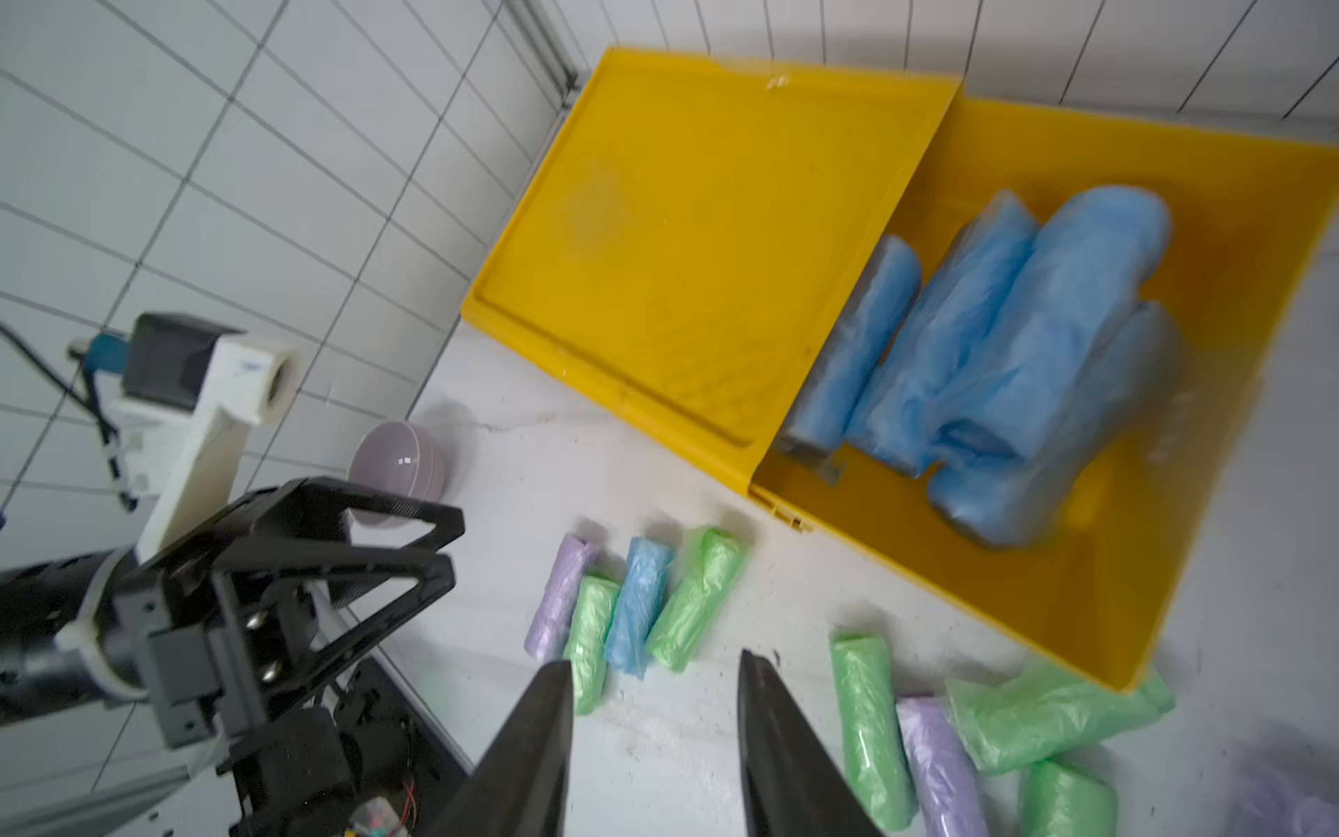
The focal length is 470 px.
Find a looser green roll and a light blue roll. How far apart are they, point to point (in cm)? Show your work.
Looser green roll: at (862, 660), depth ~ 32.1 cm
Light blue roll: at (890, 428), depth ~ 19.9 cm
Difference across the image ~ 15.7 cm
Depth difference = 32.1 - 19.9 = 12.2 cm
Straight-line distance = sqrt(difference across the image**2 + depth difference**2) = sqrt(15.7**2 + 12.2**2) = 19.9 cm
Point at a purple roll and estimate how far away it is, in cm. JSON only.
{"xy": [551, 626], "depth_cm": 42.2}
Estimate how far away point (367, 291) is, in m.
0.598
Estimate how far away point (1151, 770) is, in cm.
27.5
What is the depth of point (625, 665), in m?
0.378
